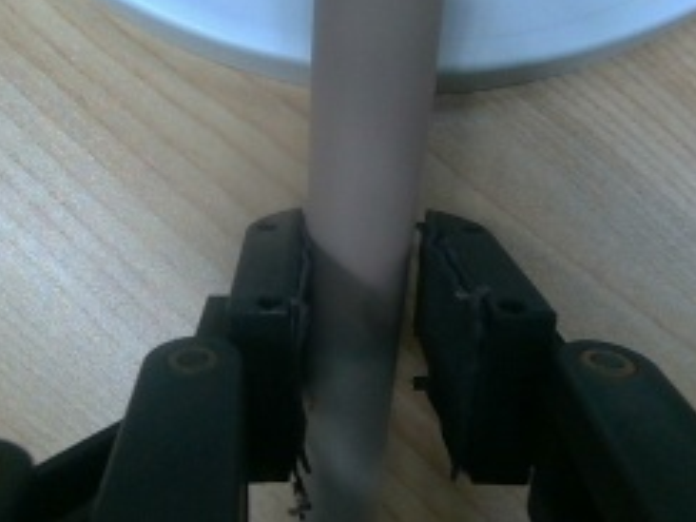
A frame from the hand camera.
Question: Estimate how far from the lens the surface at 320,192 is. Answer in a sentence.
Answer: The distance from the camera to the surface at 320,192 is 8.0 centimeters.

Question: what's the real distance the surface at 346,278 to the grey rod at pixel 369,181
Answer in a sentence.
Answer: Measured point to point, the surface at 346,278 and the grey rod at pixel 369,181 are 1.3 centimeters apart.

